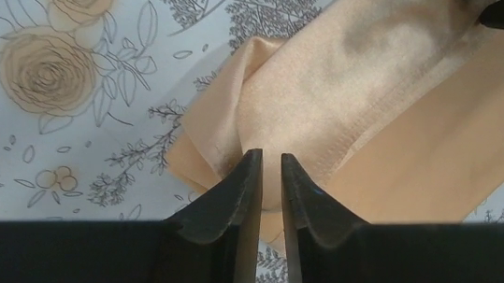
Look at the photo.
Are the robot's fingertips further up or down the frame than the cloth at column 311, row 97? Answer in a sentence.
The robot's fingertips are further down in the frame.
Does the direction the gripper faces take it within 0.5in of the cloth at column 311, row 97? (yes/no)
No.
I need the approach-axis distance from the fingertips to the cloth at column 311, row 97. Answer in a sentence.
Projected onto the approach axis, the distance from the fingertips to the cloth at column 311, row 97 comes to 1.8in.
